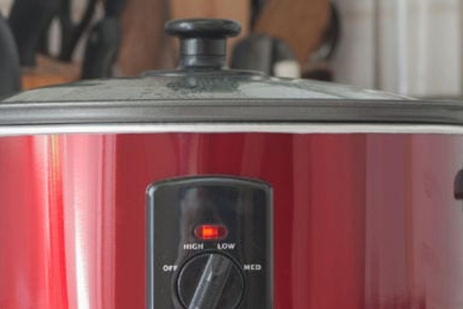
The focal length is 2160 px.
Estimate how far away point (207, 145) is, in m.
1.213
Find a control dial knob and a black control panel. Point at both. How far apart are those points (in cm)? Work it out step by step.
Control dial knob: at (210, 285), depth ~ 120.9 cm
Black control panel: at (209, 262), depth ~ 121.0 cm
Difference in the image plane ~ 1.3 cm
Depth difference = 121.0 - 120.9 = 0.1 cm
Distance = sqrt(difference in the image plane**2 + depth difference**2) = sqrt(1.3**2 + 0.1**2) = 1.3 cm
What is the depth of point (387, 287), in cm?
125.1
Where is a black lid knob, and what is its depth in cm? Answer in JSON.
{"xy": [202, 41], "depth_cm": 131.2}
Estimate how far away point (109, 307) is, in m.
1.218
